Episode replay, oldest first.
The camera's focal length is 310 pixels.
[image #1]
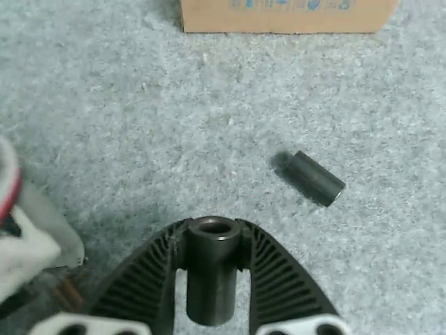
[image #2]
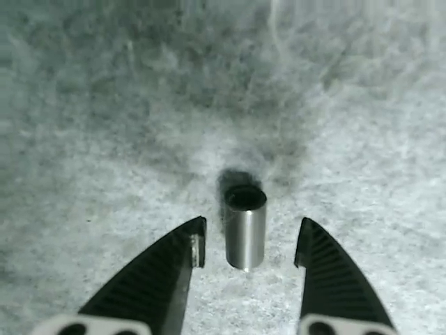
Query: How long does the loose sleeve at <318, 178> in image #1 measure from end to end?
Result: 35 millimeters.
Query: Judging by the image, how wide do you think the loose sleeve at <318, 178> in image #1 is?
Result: 20 millimeters.
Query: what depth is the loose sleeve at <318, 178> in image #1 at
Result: 179 millimeters.
